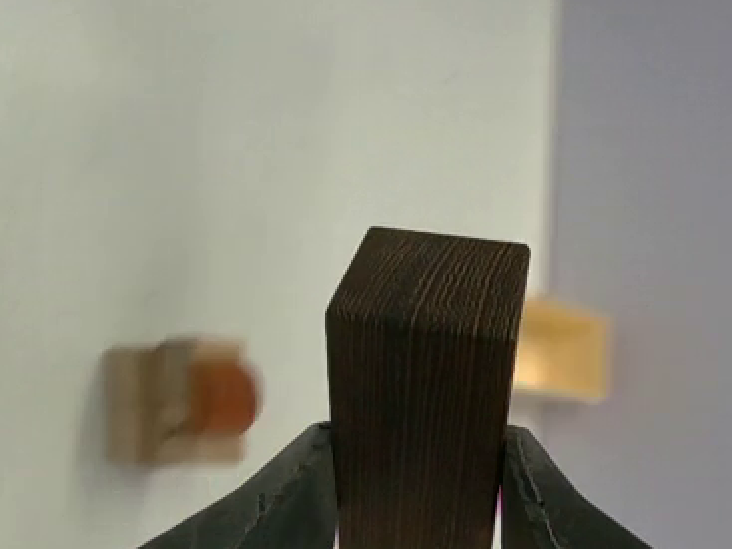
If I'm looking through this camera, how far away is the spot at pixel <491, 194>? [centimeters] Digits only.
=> 68.1
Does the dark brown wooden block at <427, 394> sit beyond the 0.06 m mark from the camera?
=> yes
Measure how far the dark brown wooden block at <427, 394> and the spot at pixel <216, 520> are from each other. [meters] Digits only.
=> 0.040
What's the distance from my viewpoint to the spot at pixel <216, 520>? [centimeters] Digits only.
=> 9.6
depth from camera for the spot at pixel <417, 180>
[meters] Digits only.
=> 0.612
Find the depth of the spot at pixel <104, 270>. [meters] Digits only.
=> 0.423
